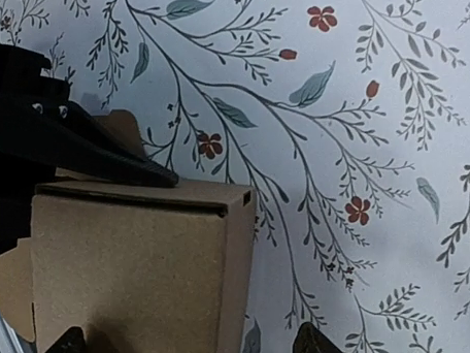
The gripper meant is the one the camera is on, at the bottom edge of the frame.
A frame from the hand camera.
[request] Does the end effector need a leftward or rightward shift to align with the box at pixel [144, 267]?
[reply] left
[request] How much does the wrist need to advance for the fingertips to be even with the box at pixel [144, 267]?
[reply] 1.0 centimetres
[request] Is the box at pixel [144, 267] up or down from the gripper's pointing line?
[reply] up
